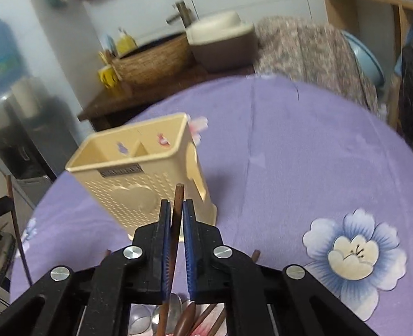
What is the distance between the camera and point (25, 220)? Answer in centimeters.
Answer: 101cm
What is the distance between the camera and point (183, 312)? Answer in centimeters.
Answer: 22cm
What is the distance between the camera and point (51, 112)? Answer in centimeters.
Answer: 86cm
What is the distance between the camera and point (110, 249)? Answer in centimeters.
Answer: 33cm
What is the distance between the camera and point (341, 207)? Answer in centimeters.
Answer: 27cm
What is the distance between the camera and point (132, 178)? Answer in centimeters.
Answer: 22cm
